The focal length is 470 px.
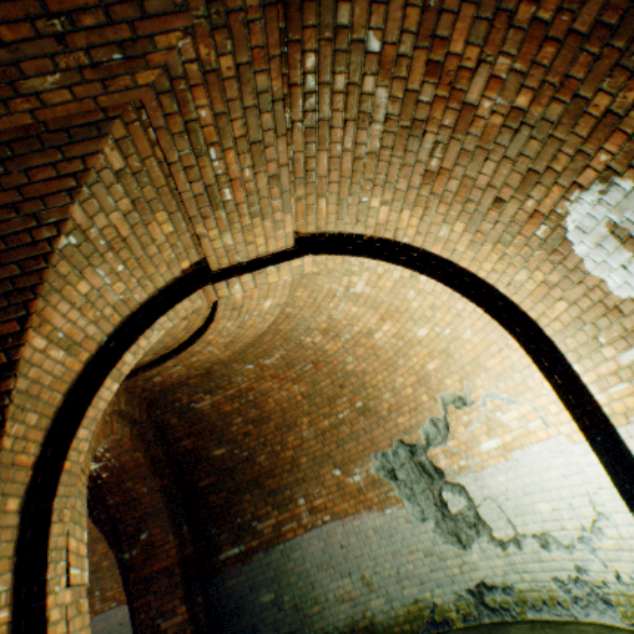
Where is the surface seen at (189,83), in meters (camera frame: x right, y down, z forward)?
(-0.70, -1.29, 2.48)

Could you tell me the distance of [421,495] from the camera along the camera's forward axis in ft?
22.5

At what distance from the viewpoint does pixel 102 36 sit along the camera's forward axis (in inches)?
82.6

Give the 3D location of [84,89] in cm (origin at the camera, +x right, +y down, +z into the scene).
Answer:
(-118, -117, 232)

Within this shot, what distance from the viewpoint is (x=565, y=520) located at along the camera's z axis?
4938 mm

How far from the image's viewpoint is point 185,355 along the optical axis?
6.04 meters

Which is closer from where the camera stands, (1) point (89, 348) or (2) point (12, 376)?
(2) point (12, 376)

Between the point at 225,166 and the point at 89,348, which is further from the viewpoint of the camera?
the point at 89,348

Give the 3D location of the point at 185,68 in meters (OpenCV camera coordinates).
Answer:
(-0.70, -1.32, 2.39)

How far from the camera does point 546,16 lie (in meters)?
2.16

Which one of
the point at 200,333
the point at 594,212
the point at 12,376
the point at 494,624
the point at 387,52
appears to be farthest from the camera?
the point at 494,624

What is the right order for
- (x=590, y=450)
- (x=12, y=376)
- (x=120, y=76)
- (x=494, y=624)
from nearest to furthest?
1. (x=120, y=76)
2. (x=12, y=376)
3. (x=590, y=450)
4. (x=494, y=624)

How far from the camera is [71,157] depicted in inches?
107

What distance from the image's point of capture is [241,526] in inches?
314

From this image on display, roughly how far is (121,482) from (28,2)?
21.5 ft

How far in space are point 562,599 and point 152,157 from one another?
584 centimetres

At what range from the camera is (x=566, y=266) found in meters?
3.42

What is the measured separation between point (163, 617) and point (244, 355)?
3674mm

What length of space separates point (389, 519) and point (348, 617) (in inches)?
58.4

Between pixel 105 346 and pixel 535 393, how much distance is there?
401cm

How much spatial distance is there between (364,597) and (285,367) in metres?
3.43

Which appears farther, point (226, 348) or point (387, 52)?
point (226, 348)

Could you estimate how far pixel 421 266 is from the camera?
4467 mm
